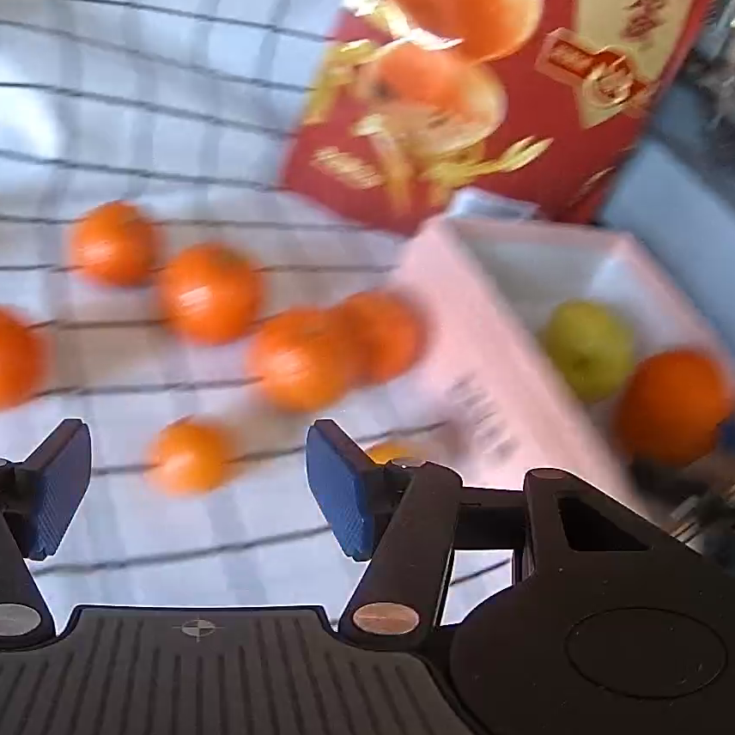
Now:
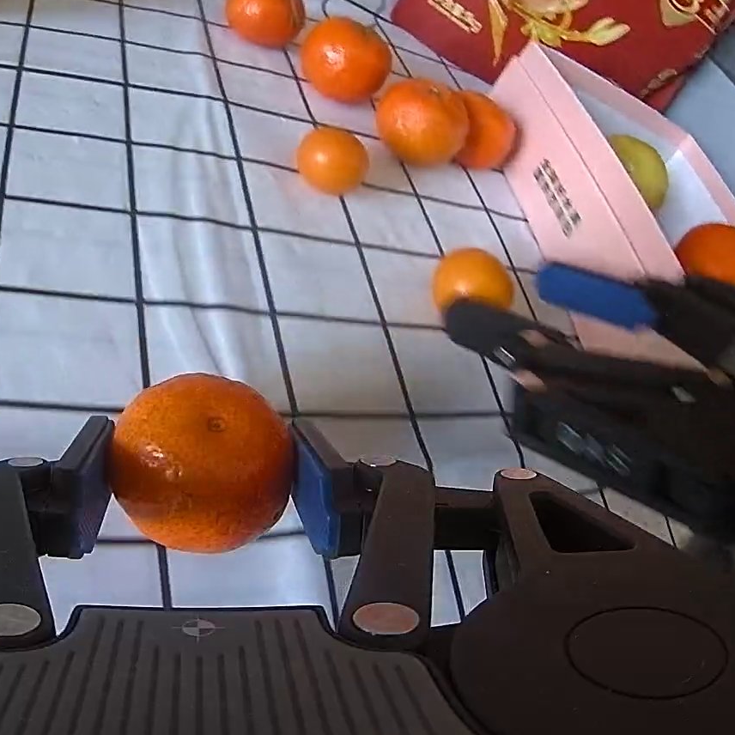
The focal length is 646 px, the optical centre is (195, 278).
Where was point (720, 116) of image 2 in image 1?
[662, 194]
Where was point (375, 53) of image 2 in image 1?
[243, 285]
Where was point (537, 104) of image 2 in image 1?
[446, 285]
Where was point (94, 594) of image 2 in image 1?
out of view
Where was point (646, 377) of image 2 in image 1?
hidden
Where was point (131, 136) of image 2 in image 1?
out of view
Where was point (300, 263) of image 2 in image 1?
[167, 593]
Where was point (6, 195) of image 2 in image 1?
out of view
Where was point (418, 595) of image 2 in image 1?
on the gripper
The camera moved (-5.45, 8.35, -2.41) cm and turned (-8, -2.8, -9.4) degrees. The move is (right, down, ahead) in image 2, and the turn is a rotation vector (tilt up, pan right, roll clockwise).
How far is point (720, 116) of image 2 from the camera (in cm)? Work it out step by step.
In image 1: (662, 194)
Lens distortion: too large to triangulate
Estimated depth: about 39.7 cm
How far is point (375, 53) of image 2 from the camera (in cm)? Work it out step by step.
In image 1: (243, 285)
Lens distortion: too large to triangulate
Estimated depth: about 30.9 cm
